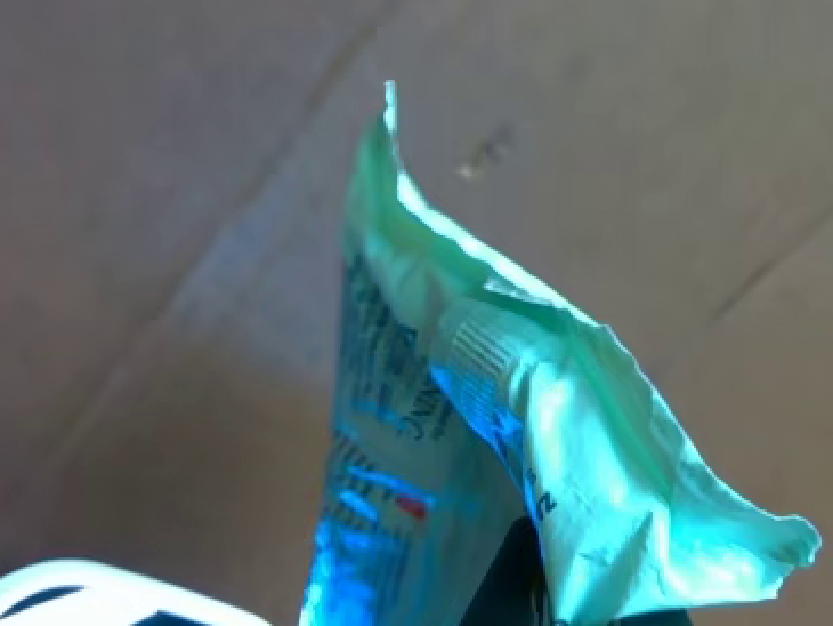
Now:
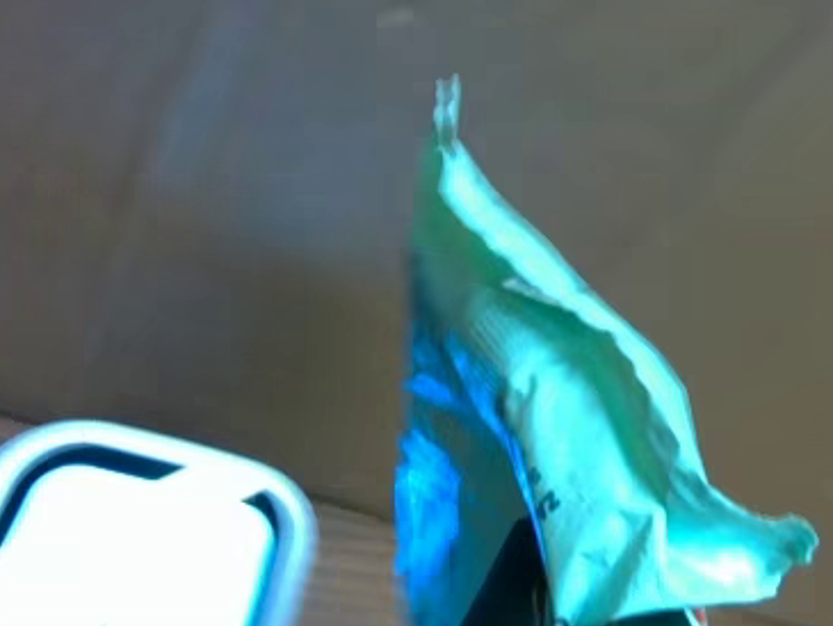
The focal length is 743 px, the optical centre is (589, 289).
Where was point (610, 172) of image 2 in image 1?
[635, 333]
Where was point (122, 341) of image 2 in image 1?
[82, 467]
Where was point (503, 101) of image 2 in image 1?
[550, 258]
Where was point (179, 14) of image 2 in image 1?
[258, 142]
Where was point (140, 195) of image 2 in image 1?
[157, 311]
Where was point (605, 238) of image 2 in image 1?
hidden
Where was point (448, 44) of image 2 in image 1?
[512, 200]
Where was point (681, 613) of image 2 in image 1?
on the gripper
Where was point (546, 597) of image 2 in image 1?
on the gripper
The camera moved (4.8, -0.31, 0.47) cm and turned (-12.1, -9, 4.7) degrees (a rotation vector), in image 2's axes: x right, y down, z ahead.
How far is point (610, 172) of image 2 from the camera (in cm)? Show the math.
In image 1: (635, 333)
Lens distortion: small
With the camera's turn undone = (635, 333) rotated by (12.1, 9, -4.7) degrees = (753, 165)
Disparity in x = 753 - 610 = 143 px
Pixels from centre = 753 - 589 = 164 px
Depth = (focal length * move right - pixels from centre * move ahead) / disparity = (743 * 4.8 - 164 * 0.47) / 143 = (3566.4 - 77.08) / 143 = 3489.32 / 143 = 24.4 cm
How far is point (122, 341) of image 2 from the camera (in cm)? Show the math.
In image 1: (82, 467)
Lens distortion: small
With the camera's turn undone = (82, 467) rotated by (12.1, 9, -4.7) degrees = (258, 330)
Disparity in x = 258 - 122 = 136 px
Pixels from centre = 258 - 589 = -331 px
Depth = (focal length * move right - pixels from centre * move ahead) / disparity = (743 * 4.8 - (-331) * 0.47) / 136 = (3566.4 - (-155.57)) / 136 = 3721.97 / 136 = 27.4 cm
